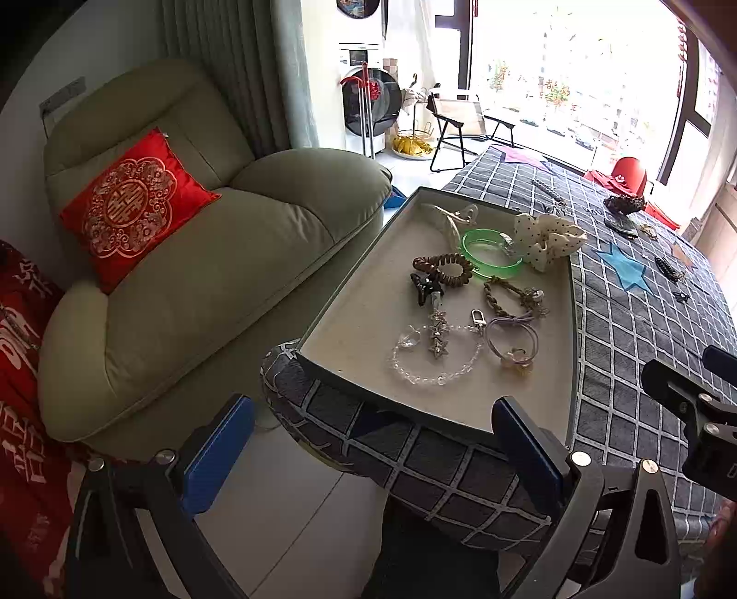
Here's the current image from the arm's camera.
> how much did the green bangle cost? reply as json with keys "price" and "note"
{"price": null, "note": "can't tell the price from the photo"}
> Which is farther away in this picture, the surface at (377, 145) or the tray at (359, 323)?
I think the surface at (377, 145).
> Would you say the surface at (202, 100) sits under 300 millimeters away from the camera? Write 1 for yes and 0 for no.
0
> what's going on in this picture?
a gripper is in front of a table with a checked cloth and a tray of hair ties and bracelets, next to a recliner with a red cushion in a bright room.
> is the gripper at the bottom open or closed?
it's open
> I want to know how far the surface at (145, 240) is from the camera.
It's roughly 529 millimeters from the lens.
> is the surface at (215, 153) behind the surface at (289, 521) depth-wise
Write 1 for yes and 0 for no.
1
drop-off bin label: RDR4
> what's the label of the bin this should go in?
it should go in the bin labelled RDR4.
